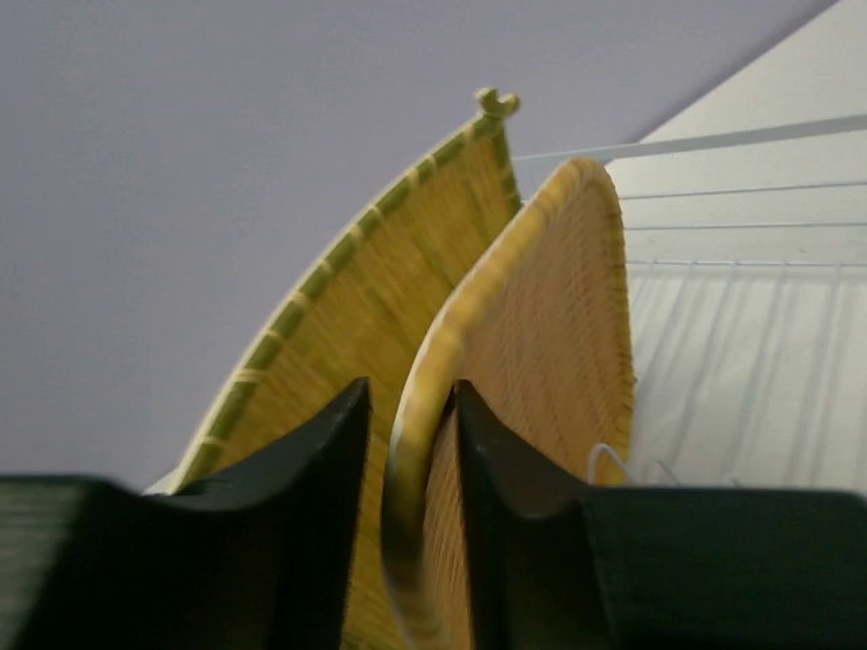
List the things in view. Two yellowish woven items with curved rims, a white wire rack, and dark gripper fingers.
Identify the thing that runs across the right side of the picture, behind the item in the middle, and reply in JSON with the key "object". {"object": "white wire rack"}
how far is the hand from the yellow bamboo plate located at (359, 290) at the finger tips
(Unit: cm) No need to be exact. 6 cm
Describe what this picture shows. A close-up from a gripper shows two yellowish woven items with curved rims standing upright by a white wire rack, with dark gripper fingers at the bottom.
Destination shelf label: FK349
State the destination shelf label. FK349
